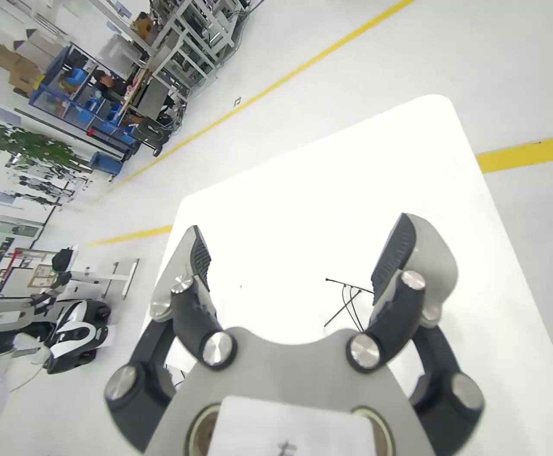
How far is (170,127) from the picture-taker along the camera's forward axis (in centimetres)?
348.3

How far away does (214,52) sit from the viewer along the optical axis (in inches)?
126.51

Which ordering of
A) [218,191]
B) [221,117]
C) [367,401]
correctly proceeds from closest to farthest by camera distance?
1. [367,401]
2. [218,191]
3. [221,117]

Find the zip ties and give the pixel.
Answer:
[348, 299]

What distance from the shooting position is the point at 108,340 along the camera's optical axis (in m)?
2.060

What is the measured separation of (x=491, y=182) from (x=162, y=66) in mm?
4337

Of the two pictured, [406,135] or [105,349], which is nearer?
[406,135]

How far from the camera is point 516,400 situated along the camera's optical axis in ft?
0.713

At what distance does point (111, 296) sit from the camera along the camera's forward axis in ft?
8.057

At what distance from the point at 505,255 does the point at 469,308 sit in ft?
0.287

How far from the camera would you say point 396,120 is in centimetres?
42.3

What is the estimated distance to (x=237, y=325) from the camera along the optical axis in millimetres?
467

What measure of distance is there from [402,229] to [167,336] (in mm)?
114

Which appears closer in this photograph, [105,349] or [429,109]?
[429,109]

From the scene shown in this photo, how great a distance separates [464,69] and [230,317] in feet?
5.141

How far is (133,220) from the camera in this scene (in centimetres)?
301.3

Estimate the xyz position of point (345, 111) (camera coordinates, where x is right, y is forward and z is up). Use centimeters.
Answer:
(38.7, 140.4, 74.9)

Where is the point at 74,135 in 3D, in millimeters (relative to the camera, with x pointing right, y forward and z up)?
(-4109, 3617, 1459)
